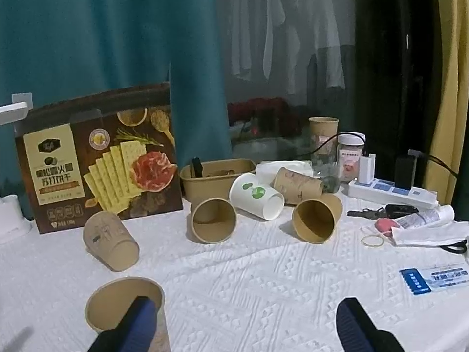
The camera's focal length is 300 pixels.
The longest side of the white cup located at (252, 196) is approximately 0.100 meters.
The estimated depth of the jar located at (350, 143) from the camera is 0.640 meters.
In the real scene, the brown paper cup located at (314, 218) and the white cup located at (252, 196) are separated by 0.117 meters, point to point.
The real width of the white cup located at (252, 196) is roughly 0.060 meters.
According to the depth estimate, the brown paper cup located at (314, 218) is 0.485 meters from the camera.
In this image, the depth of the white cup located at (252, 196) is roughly 0.529 meters.
